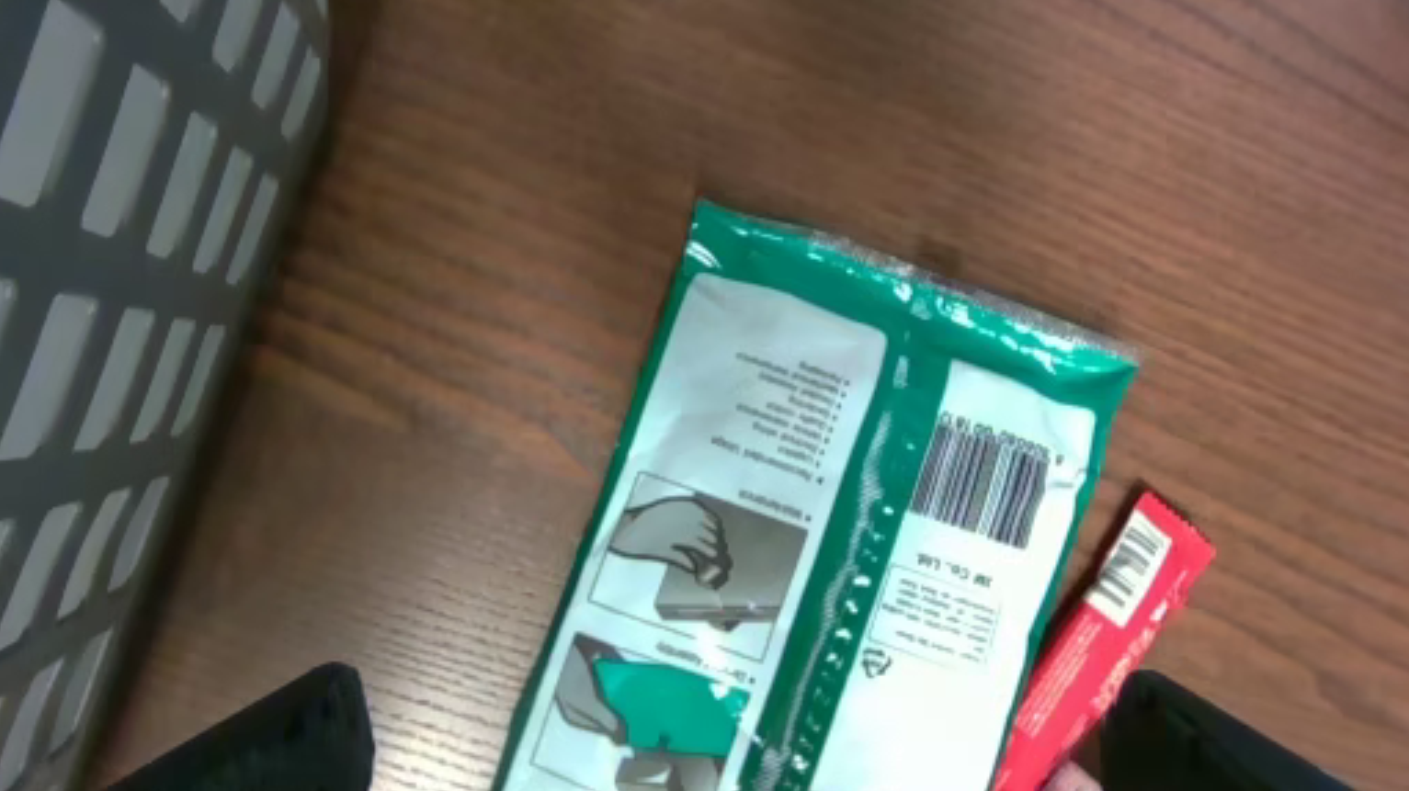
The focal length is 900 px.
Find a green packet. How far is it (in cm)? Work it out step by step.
Position in the image: (770, 698)
Opposite edges: (584, 542), (1019, 693)
Size in the image = √((1019 - 584)² + (693 - 542)²) = 460 px
True size ≈ 13.1 cm
Depth = focal length × true size / size in the image = 900 × 13.1 / 460 = 25.6 cm
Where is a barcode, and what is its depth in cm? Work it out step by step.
Position in the image: (980, 494)
Opposite edges: (924, 460), (1042, 500)
Size in the image = √((1042 - 924)² + (500 - 460)²) = 125 px
True size ≈ 3.7 cm
Depth = focal length × true size / size in the image = 900 × 3.7 / 125 = 26.6 cm
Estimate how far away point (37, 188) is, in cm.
11.7
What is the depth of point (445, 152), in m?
0.260
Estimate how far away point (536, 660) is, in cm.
25.9
